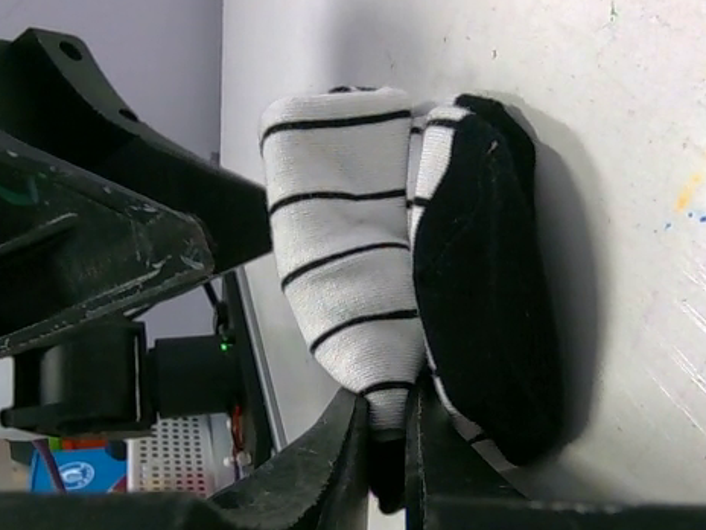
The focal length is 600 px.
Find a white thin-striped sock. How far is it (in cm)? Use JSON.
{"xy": [333, 148], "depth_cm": 13.2}
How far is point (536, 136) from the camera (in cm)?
10.8
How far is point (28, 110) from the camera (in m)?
0.20
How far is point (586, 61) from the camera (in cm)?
9.5
